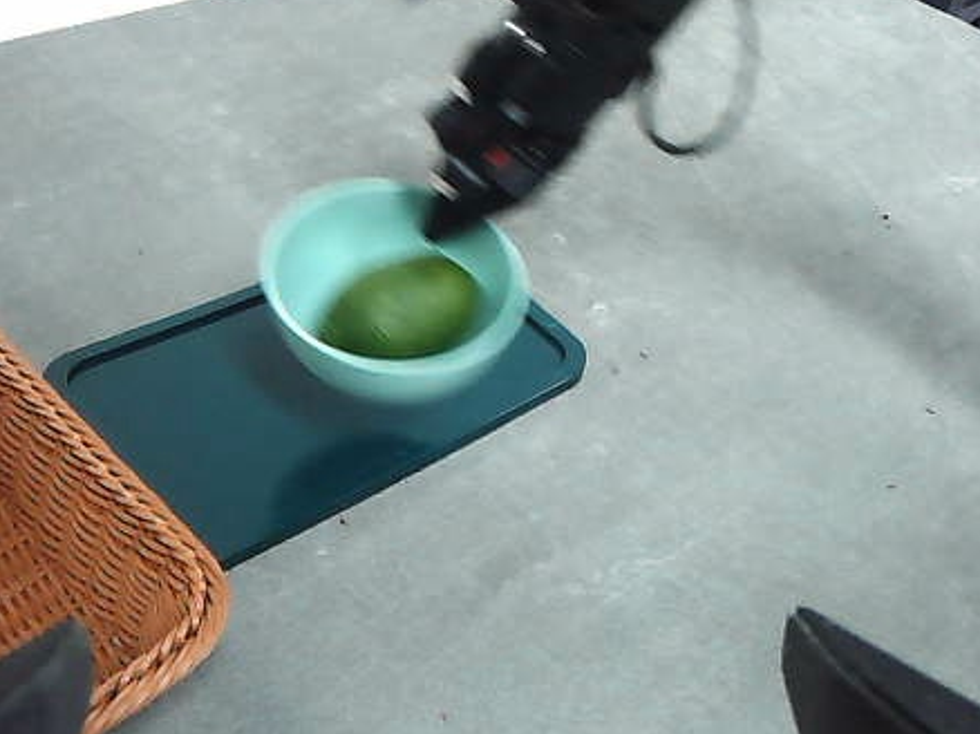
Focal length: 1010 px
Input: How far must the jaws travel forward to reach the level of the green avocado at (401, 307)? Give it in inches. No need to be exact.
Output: 15 inches.
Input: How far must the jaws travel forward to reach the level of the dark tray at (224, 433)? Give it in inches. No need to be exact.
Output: 15 inches.
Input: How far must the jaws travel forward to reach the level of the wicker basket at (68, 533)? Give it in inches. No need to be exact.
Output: 11 inches.
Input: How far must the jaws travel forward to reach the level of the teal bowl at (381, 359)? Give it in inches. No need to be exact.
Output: 14 inches.
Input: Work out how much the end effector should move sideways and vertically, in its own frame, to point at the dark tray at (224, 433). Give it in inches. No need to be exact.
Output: 4 inches left / 5 inches down.
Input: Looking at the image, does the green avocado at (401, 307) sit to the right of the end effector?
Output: No.
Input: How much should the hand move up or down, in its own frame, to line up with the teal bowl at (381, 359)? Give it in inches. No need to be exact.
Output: 3 inches down.
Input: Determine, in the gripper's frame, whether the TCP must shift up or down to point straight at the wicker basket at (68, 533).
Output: Down.
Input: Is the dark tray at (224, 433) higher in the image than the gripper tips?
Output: Yes.
